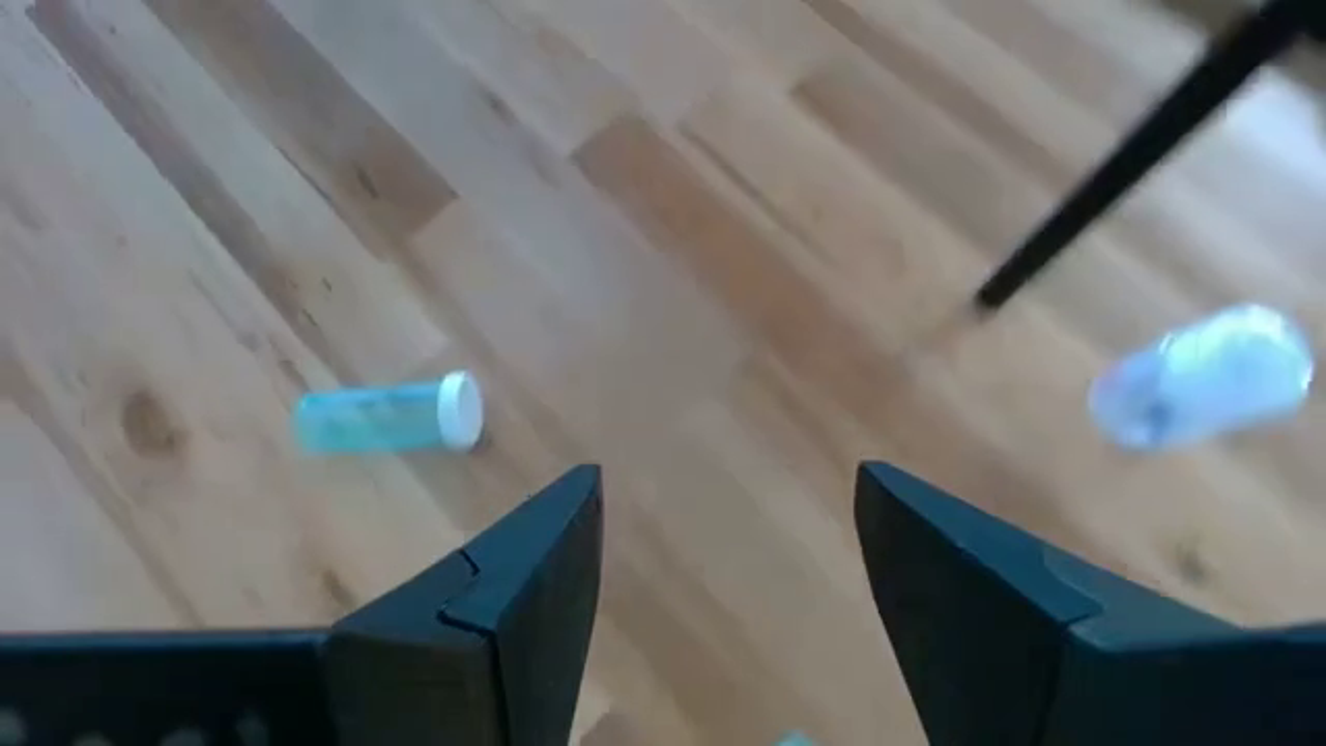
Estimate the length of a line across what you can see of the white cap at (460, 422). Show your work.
Physical size ≈ 2.9 cm
Edges: (460, 371), (460, 450)
Size in the image = 450 − 371 = 79 px
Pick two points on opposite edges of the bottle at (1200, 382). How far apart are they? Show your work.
Physical size ≈ 3.5 cm
Edges: (1184, 328), (1216, 433)
Size in the image = √((1216 − 1184)² + (433 − 328)²) = 110 px
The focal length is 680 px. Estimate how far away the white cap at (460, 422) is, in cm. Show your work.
Depth = focal length × physical size ÷ size in the image = 680 × 2.9 ÷ 79 = 25.0 cm
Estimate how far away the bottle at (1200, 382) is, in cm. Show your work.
Depth = focal length × physical size ÷ size in the image = 680 × 3.5 ÷ 110 = 21.6 cm
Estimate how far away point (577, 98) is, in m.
0.300
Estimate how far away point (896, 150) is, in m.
0.288
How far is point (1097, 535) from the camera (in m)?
0.241
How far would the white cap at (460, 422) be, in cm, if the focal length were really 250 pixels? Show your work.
Depth = focal length × physical size ÷ size in the image = 250 × 2.9 ÷ 79 = 9.2 cm
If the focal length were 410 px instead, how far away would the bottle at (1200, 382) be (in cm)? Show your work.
Depth = focal length × physical size ÷ size in the image = 410 × 3.5 ÷ 110 = 13.0 cm
